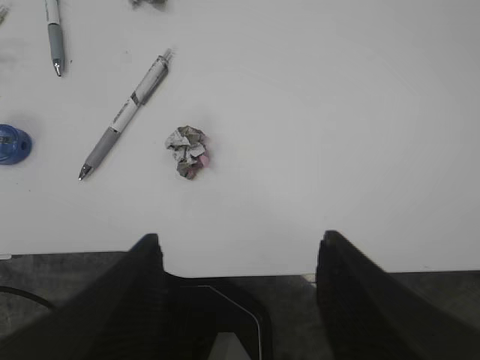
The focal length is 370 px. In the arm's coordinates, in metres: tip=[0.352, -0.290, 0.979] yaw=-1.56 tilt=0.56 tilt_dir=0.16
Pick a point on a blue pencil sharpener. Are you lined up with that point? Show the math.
Blue pencil sharpener: pixel (16, 142)
Going straight down, the gripper lands at: (255, 224)
Error right in the image ≈ -0.219 m
Error up in the image ≈ 0.076 m
Image right, in the arm's axes = (cos(yaw), sin(yaw)) = (cos(-1.56), sin(-1.56)) = (0.011, -1.000)
Image up, in the arm's axes = (-sin(yaw), cos(yaw)) = (1.000, 0.011)
Move = error right × image right + error up × image up = -0.219 × (0.011, -1.000) + 0.076 × (1.000, 0.011) = (0.074, 0.220) m
New position = tip + move = (0.352, -0.290) + (0.074, 0.220) = (0.426, -0.070) m
Distance to move = √(0.074² + 0.220²) = 0.232 m
Lined up (within 0.02 m)? 0.232 ≥ 0.02, so no
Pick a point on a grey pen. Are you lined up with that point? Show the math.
Grey pen: pixel (139, 97)
Going straight down, the gripper lands at: (255, 224)
Error right in the image ≈ -0.108 m
Error up in the image ≈ 0.118 m
Image right, in the arm's axes = (cos(yaw), sin(yaw)) = (cos(-1.56), sin(-1.56)) = (0.011, -1.000)
Image up, in the arm's axes = (-sin(yaw), cos(yaw)) = (1.000, 0.011)
Move = error right × image right + error up × image up = -0.108 × (0.011, -1.000) + 0.118 × (1.000, 0.011) = (0.117, 0.109) m
New position = tip + move = (0.352, -0.290) + (0.117, 0.109) = (0.469, -0.181) m
Distance to move = √(0.117² + 0.109²) = 0.160 m
Lined up (within 0.02 m)? 0.160 ≥ 0.02, so no
